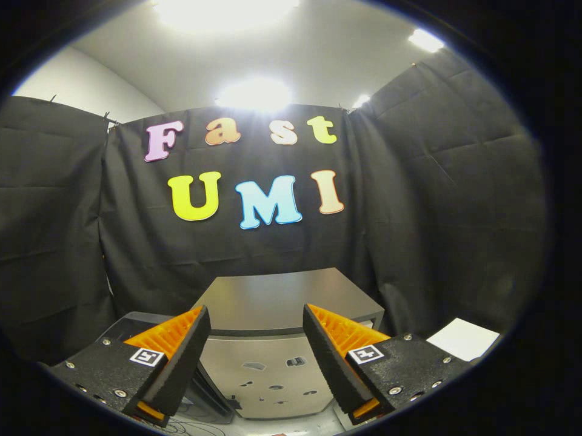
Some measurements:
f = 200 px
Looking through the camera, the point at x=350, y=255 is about 1158mm away.
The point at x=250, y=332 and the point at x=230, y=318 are 53mm apart.
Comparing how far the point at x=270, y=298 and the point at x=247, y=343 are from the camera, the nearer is the point at x=247, y=343.
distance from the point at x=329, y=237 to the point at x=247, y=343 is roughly 923mm
